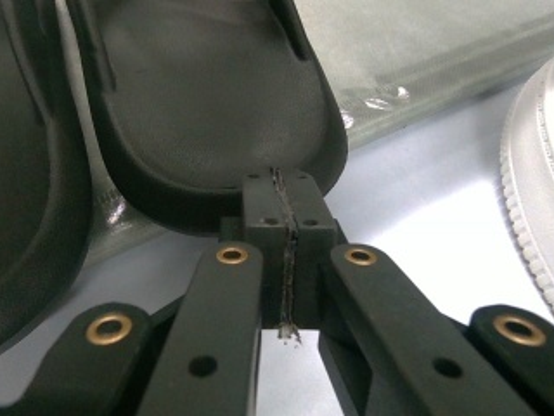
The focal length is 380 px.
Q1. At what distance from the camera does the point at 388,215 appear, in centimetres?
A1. 15.5 cm

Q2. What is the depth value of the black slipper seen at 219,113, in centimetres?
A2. 12.4 cm

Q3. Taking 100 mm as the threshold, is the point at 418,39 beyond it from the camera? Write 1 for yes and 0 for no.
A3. 1

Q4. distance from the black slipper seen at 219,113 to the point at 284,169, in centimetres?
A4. 3.3 cm

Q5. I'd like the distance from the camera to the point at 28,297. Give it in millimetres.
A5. 90 mm

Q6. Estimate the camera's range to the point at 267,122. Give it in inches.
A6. 4.9 in

